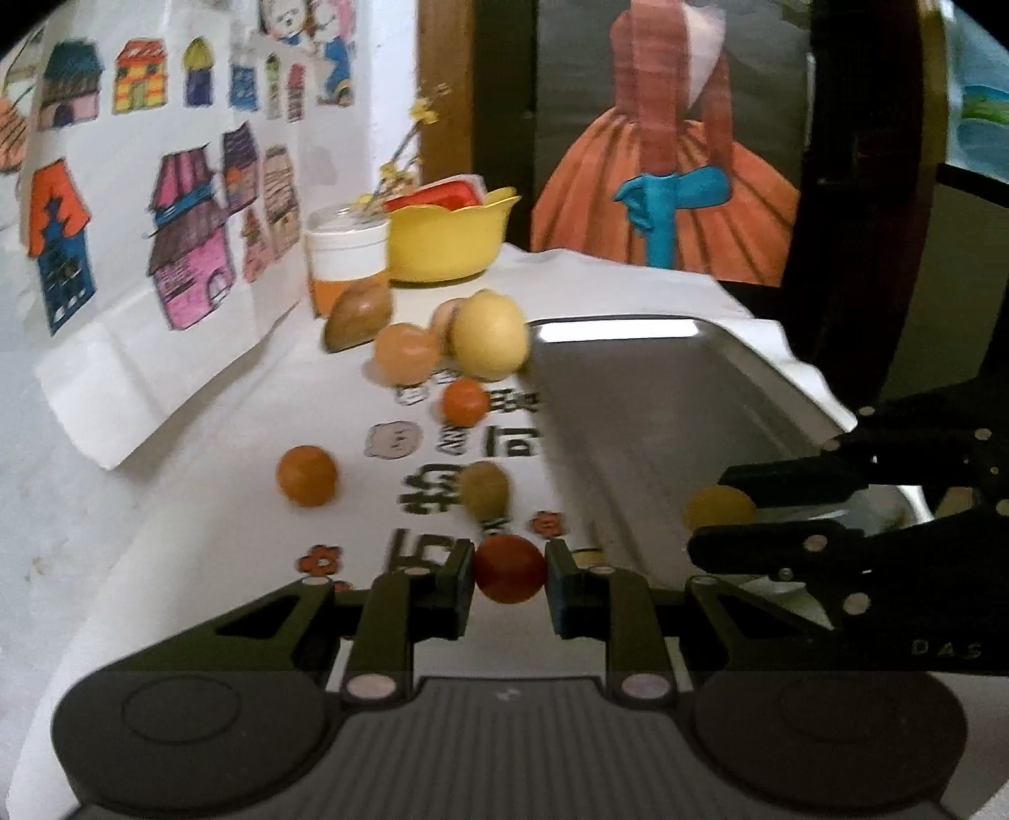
**Question:** In this picture, how far from the camera is the small orange fruit seen at (464,400)?
A) 112 mm
B) 279 mm
C) 176 mm
**Answer:** B

**Question:** To grasp the small orange fruit seen at (464,400), what opening width is needed? Report lengths in mm.
**Answer:** 30 mm

**Question:** What's the depth of the yellow bowl in this frame?
A) 466 mm
B) 258 mm
**Answer:** A

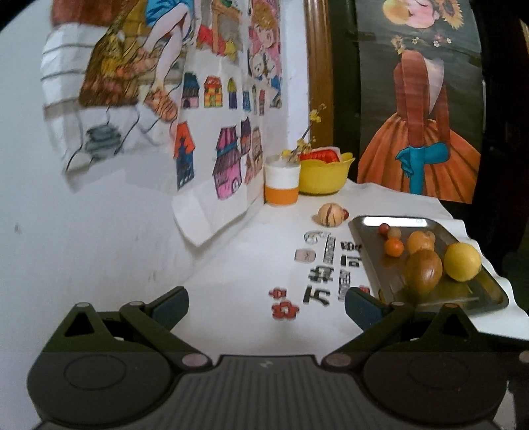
**Question:** In this picture, how far from the camera is the striped tan fruit seen at (331,212)?
A) 447 mm
B) 228 mm
**Answer:** A

**Question:** To grasp the striped tan fruit seen at (331,212), what opening width is needed?
A) 110 mm
B) 51 mm
**Answer:** B

**Question:** What's the depth of the metal tray in this frame?
A) 1105 mm
B) 603 mm
C) 329 mm
**Answer:** C

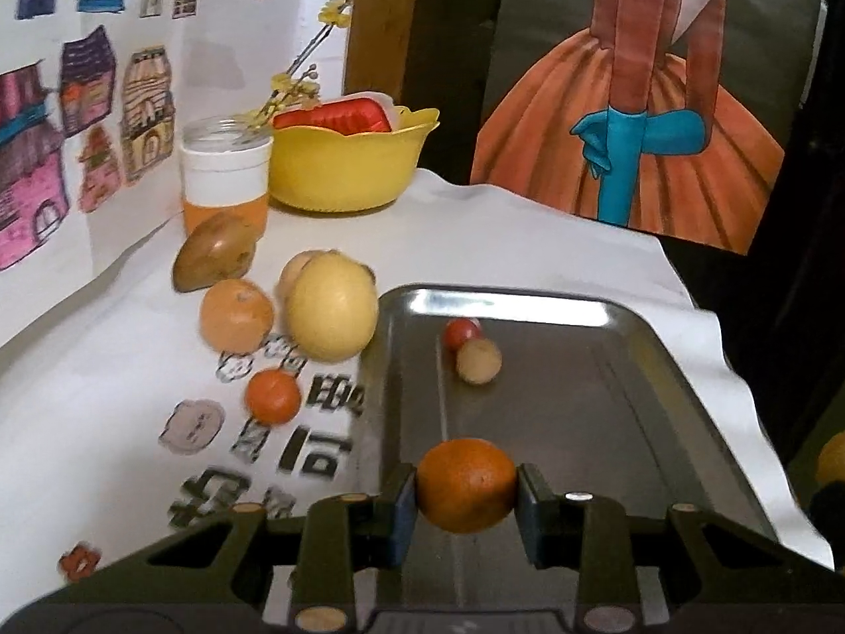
**Question:** In this picture, how far from the camera is the yellow pear-like fruit seen at (333,309)?
A) 150 mm
B) 268 mm
**Answer:** B

**Question:** To grasp the yellow pear-like fruit seen at (333,309), what opening width is needed?
A) 16 mm
B) 100 mm
C) 54 mm
D) 30 mm
**Answer:** C

**Question:** What's the depth of the white cloth seen at (54,459) in this frame?
A) 270 mm
B) 186 mm
**Answer:** B

